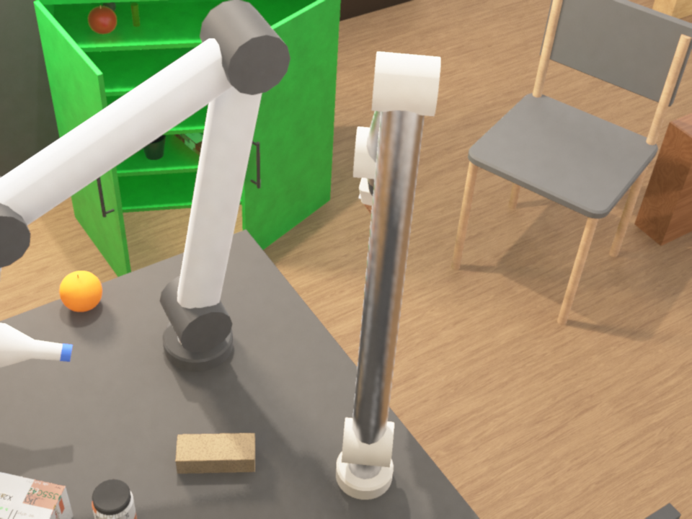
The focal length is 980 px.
- How far does the surface at (254, 133) sit from the surface at (437, 458)? Use a full sentence.
- The distance of the surface at (437, 458) from the surface at (254, 133) is about 1.04 metres.
- Between the box at pixel (215, 453) and the surface at (274, 45), which is nearer the lens? Use a full sentence.
- Out of the surface at (274, 45) and the box at pixel (215, 453), closest to the camera is the surface at (274, 45).
- Estimate the real-world distance between the jar at pixel (113, 501) and the box at pixel (215, 453). Use a full sentence.
- The real-world distance between the jar at pixel (113, 501) and the box at pixel (215, 453) is approximately 0.22 metres.
- Compared with the surface at (51, 148), is the surface at (254, 133) farther from the camera? Answer yes or no.
- yes
- What distance is there between the surface at (274, 45) and the surface at (51, 148)? Use a full sentence.
- Going straight from the surface at (274, 45) to the surface at (51, 148) covers 0.37 metres.
